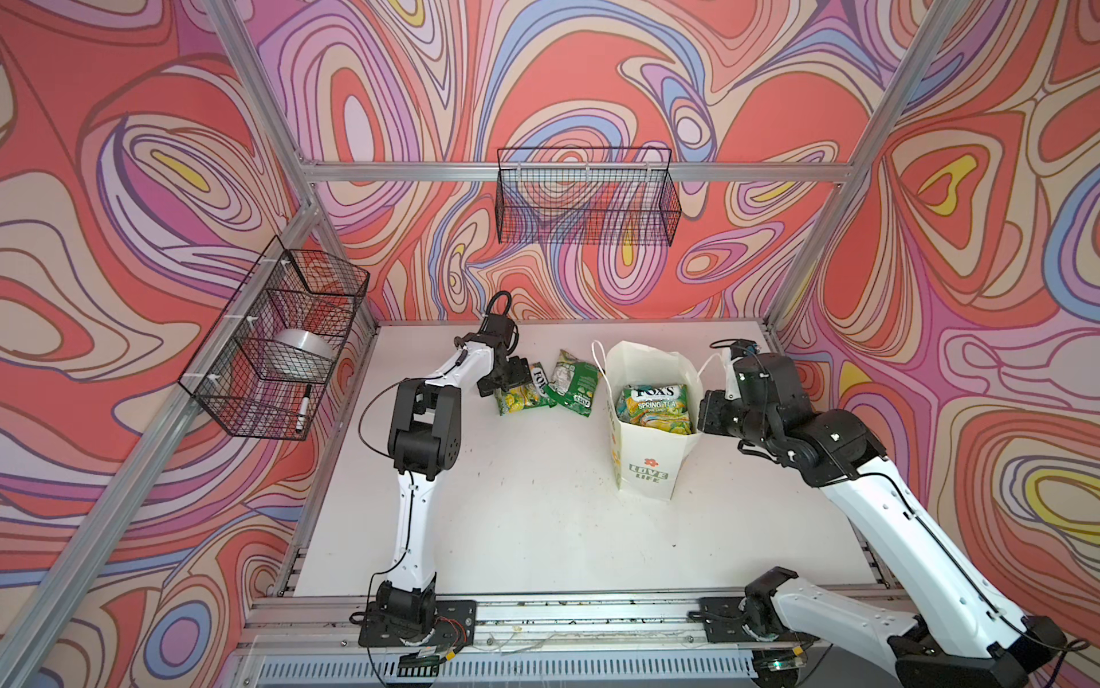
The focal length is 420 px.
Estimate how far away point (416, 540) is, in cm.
63.2
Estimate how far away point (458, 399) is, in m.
0.626
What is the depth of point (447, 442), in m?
0.609
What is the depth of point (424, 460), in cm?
61.1
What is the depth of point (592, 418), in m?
1.036
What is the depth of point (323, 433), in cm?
102.5
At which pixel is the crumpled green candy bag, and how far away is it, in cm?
(573, 385), 104.5 cm
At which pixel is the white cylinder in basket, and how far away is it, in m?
(295, 347), 0.699 m
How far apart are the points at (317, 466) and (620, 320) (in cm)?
89.5
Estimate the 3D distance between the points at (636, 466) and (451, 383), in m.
0.392
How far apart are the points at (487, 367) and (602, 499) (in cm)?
38.3
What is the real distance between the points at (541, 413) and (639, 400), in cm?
30.2
